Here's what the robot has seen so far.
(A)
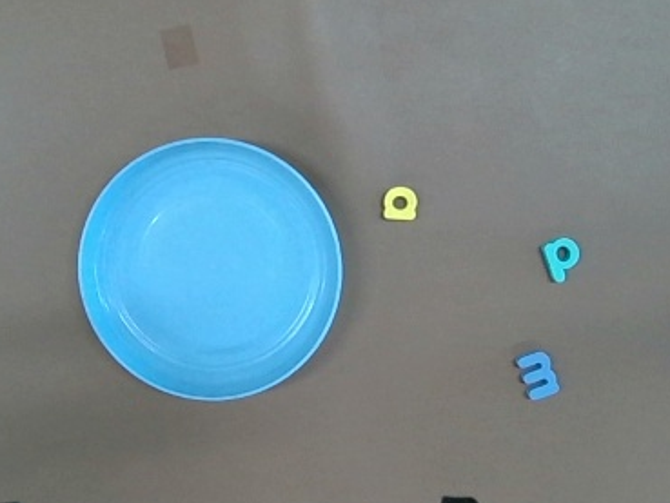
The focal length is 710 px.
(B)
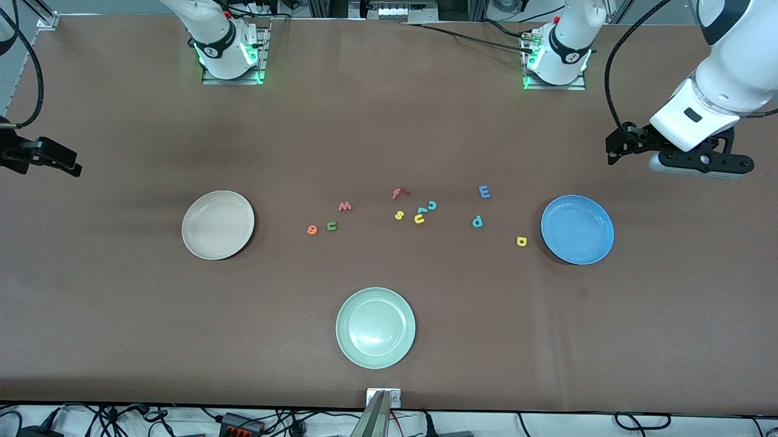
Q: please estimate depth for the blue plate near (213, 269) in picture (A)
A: 53.8 centimeters
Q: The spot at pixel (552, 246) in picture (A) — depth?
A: 54.9 centimeters
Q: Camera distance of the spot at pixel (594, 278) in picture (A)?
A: 55.7 centimeters
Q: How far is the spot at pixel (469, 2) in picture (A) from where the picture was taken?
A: 52.7 centimeters
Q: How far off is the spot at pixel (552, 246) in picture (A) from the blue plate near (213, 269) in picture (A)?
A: 26.0 centimeters
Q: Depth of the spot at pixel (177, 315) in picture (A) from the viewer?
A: 54.1 centimeters
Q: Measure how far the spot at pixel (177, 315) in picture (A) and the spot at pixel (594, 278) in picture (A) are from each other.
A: 32.4 centimeters
